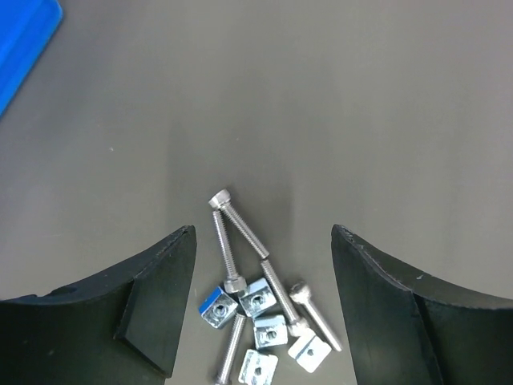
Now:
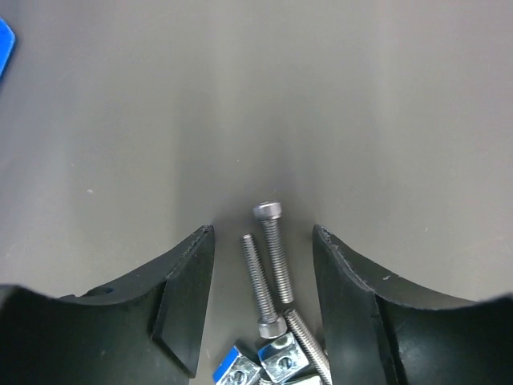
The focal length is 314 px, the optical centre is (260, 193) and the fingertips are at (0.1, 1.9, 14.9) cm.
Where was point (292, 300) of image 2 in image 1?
[267, 253]
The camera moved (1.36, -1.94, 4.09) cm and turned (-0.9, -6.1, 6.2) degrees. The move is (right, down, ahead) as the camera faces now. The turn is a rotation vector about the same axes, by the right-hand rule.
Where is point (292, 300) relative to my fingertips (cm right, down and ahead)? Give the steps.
Match in image 1: (267, 253)
Lens distortion: small
With the camera's turn undone = (267, 253) rotated by (0.9, 6.1, -6.2) degrees = (307, 246)
Shift in y = 246 − 300 = -54 px
Pixels from centre = 246 − 193 = 53 px
Depth = (focal length × move down − pixels from centre × move ahead) ÷ shift = (314 × (-1.94) − 53 × 4.09) ÷ (-54) = (-609.16 − 216.77) ÷ (-54) = -825.93 ÷ (-54) = 15.3 cm
Right of the camera = (x − centre x) × depth ÷ focal length = (292 − 260) × 15.3 ÷ 314 = 1.6 cm
Down from the camera = (y − centre y) × depth ÷ focal length = (300 − 193) × 15.3 ÷ 314 = 5.2 cm
Offset = (right, down, depth) − fingertips = (1.6, 5.2, 15.3) − (0.1, 1.9, 14.9) = (1.5, 3.3, 0.4) cm
If I closed now, would that point be between the fingertips? no
